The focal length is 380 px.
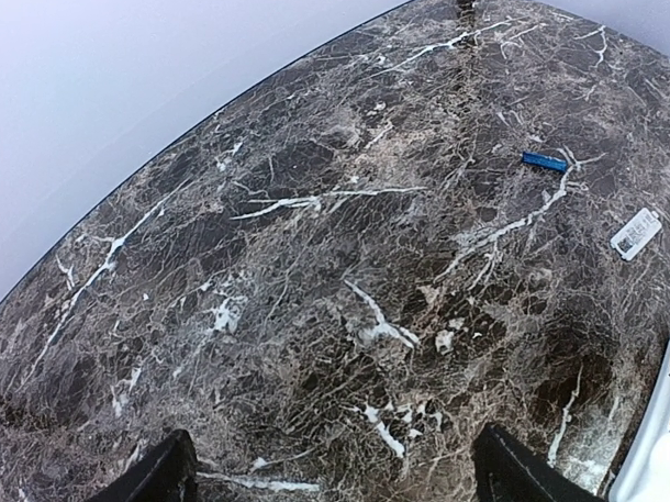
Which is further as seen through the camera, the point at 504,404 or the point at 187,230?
the point at 187,230

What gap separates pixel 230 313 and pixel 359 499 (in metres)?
0.16

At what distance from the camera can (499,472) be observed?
0.248 feet

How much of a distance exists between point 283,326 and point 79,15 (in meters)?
0.38

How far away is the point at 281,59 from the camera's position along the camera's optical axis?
0.49m

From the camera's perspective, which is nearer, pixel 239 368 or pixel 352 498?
pixel 352 498

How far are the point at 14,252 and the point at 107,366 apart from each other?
0.24m

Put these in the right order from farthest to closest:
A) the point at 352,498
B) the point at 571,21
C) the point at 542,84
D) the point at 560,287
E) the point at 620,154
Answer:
the point at 571,21
the point at 542,84
the point at 620,154
the point at 560,287
the point at 352,498

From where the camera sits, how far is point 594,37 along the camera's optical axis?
16.46 inches

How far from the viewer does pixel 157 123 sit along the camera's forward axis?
41.7cm

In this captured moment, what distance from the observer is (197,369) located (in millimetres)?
254

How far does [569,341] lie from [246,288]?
0.785 feet

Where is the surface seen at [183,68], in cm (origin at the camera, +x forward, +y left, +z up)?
(40.1, 18.5, 22.4)

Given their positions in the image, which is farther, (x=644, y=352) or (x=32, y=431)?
(x=32, y=431)

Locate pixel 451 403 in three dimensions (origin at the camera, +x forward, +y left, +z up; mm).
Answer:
(213, -73, -94)

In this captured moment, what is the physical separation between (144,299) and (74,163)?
0.21 metres

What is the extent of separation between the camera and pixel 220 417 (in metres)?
0.23

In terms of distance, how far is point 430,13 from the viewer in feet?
1.65

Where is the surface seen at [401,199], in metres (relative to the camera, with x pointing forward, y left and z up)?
(0.306, -0.055, 0.042)

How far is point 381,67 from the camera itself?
0.42 m

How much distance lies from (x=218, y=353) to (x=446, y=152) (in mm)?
258

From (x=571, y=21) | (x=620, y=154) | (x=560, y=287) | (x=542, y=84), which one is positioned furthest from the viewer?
(x=571, y=21)

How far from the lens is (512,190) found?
0.957ft
